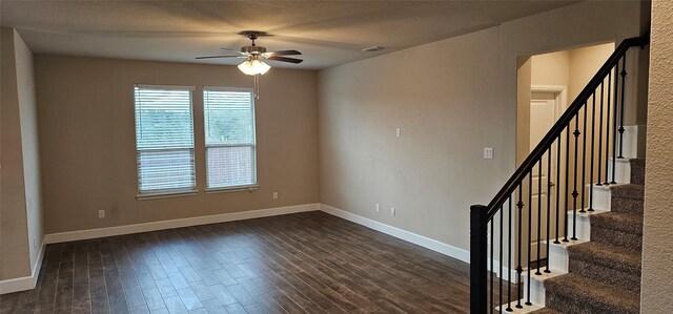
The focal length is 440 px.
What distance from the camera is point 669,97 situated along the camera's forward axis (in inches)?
50.5

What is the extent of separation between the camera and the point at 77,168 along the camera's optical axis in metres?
6.17

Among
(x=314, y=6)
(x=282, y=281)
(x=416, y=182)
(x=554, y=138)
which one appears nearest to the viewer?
(x=554, y=138)

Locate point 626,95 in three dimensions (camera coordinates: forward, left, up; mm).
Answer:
(3361, -2225, 477)

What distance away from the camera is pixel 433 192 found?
17.9 feet

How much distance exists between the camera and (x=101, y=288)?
4328 millimetres

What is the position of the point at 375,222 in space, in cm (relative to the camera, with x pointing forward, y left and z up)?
(660, -59, -98)

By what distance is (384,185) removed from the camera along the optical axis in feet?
20.9

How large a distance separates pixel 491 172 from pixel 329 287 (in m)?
2.07

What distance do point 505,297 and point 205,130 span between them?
16.7 ft

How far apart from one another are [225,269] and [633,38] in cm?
435

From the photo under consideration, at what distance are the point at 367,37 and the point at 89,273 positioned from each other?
4.01 metres

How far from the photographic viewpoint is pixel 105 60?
6.27 m

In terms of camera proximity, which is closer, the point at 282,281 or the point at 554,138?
the point at 554,138

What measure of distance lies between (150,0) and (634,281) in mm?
3842

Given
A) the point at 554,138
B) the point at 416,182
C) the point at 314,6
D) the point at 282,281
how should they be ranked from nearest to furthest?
the point at 554,138 → the point at 314,6 → the point at 282,281 → the point at 416,182

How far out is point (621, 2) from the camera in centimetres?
338

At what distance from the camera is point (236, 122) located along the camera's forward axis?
7359 mm

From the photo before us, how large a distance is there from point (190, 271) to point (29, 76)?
10.1 feet

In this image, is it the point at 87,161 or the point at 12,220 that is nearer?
the point at 12,220

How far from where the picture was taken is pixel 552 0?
359cm

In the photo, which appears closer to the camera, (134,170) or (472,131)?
(472,131)

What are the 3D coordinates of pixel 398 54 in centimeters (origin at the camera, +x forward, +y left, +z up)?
(590, -83, 139)
